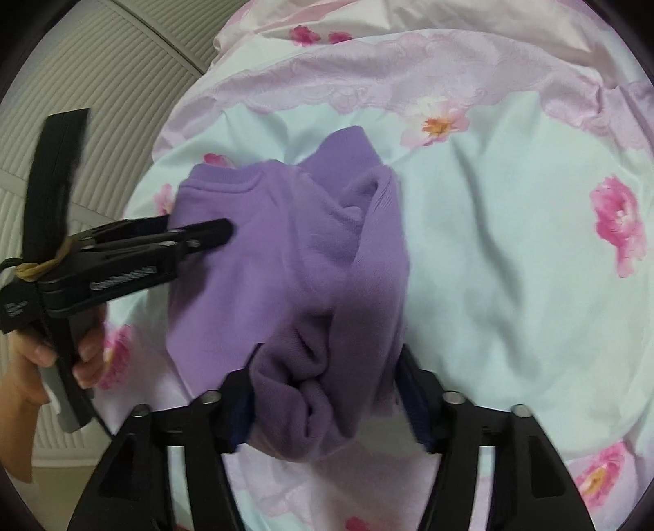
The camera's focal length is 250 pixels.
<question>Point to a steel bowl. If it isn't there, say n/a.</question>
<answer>n/a</answer>
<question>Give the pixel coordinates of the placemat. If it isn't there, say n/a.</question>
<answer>n/a</answer>
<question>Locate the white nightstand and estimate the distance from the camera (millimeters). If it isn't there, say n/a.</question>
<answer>n/a</answer>
<question>Find the sweater and give the pixel. If it isn't there, say n/a.</question>
<answer>(286,253)</answer>
<question>point (175,436) vs point (189,168), which is further away</question>
<answer>point (189,168)</answer>
<question>Find the depth of point (132,203). (Unit: millimeters) Leave out the unit.</question>
<answer>248</answer>
